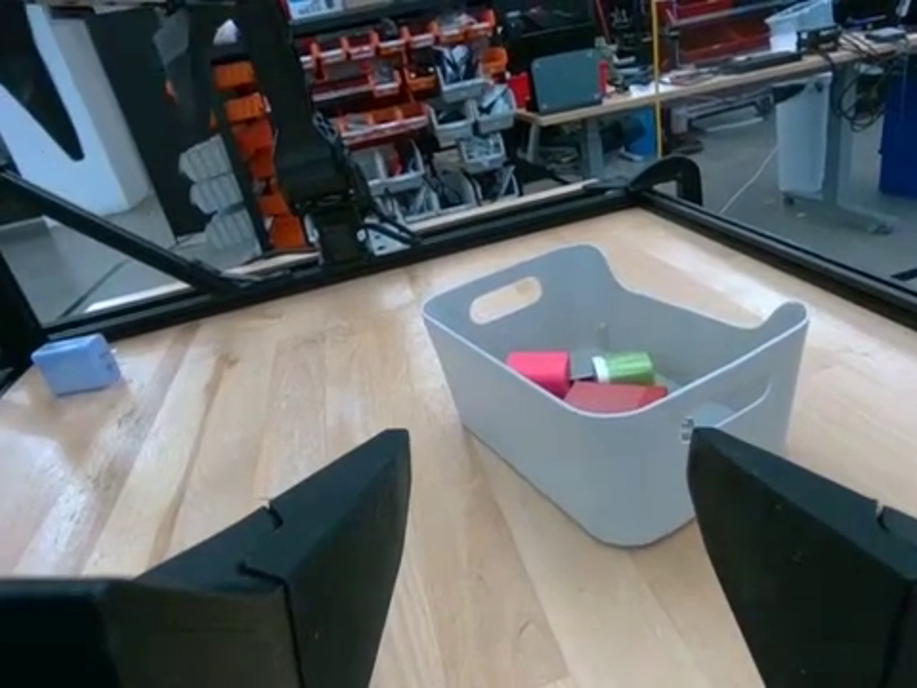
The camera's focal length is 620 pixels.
After rotating the image 180 degrees, does the red block @ (543, 365) appear to the left of the small blue block @ (75, 362)?
yes
To line the red block @ (543, 365) up vertically with the small blue block @ (75, 362) in the picture, must the red block @ (543, 365) slide to the right?
no
